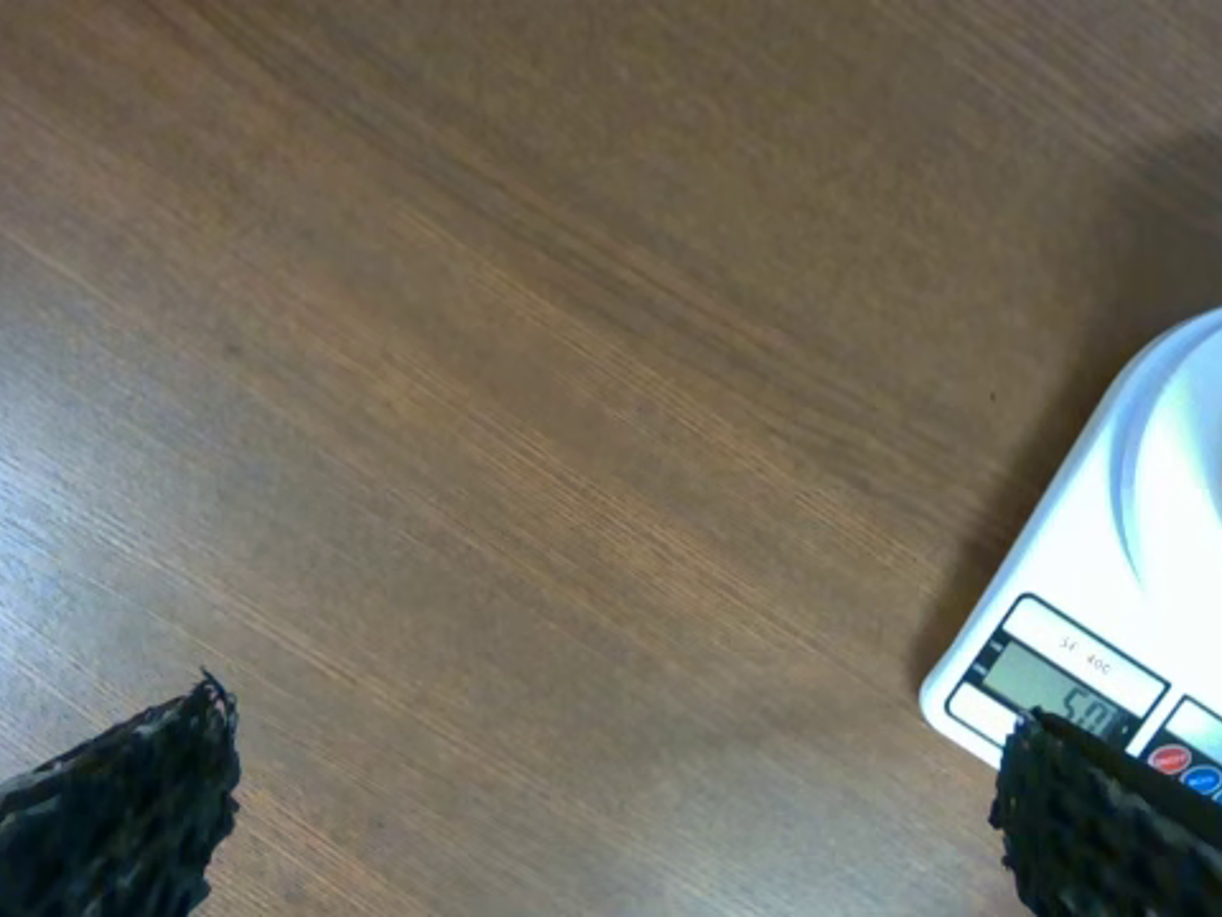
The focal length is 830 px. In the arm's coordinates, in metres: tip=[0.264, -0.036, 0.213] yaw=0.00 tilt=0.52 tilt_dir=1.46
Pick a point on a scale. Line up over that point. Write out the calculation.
Scale: at (1090, 551)
Where the gripper would land: (592, 583)
Error right in the picture ≈ 0.186 m
Error up in the picture ≈ 0.014 m
Picture right, in the arm's axes = (cos(yaw), sin(yaw)) = (cos(0.00), sin(0.00)) = (1.000, 0.000)
Picture up, in the arm's axes = (-sin(yaw), cos(yaw)) = (0.000, 1.000)
Move = error right × picture right + error up × picture up = 0.186 × (1.000, 0.000) + 0.014 × (0.000, 1.000) = (0.186, 0.014) m
New position = tip + move = (0.264, -0.036) + (0.186, 0.014) = (0.450, -0.022) m
Distance to move = √(0.186² + 0.014²) = 0.187 m
Lined up to begin with (within 0.02 m)? 0.187 ≥ 0.02, so no
